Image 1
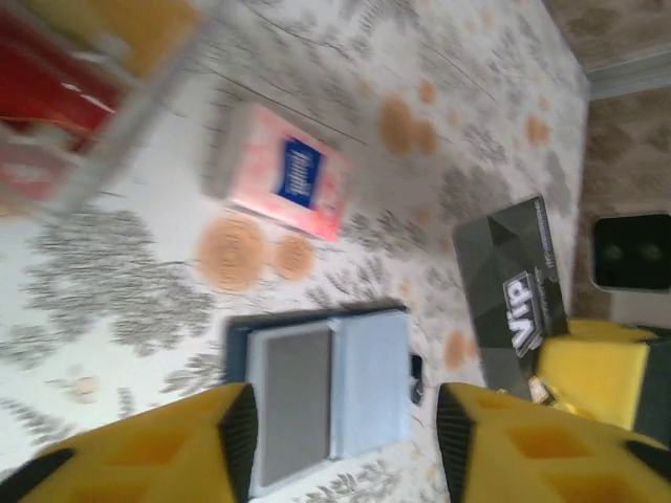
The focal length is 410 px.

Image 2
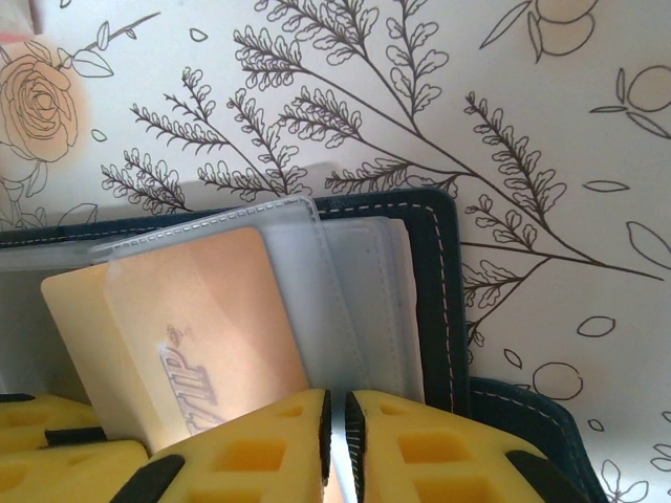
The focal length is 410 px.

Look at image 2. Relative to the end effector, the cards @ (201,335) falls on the left.
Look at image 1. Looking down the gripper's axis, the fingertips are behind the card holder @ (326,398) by 0.125 m.
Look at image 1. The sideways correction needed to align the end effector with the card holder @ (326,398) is 0.010 m to the left.
